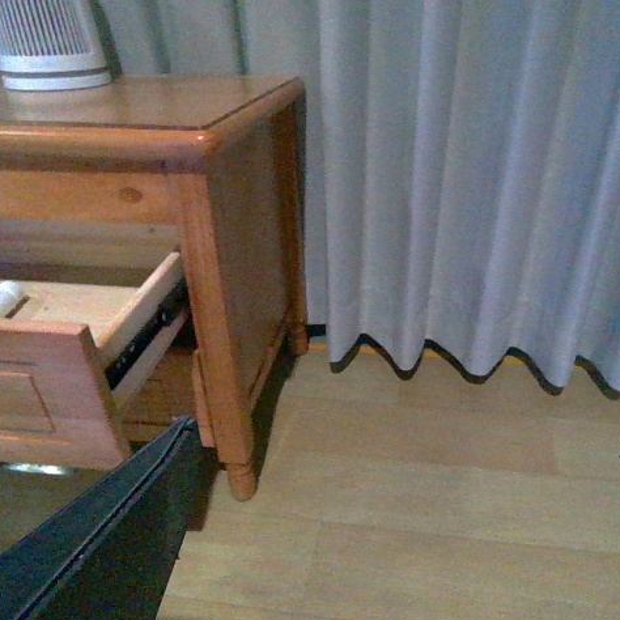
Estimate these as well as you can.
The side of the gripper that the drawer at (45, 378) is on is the left.
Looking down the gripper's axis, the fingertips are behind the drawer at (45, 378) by 8.6 inches.
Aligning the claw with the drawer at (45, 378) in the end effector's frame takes 9.3 inches left and 5.9 inches down.
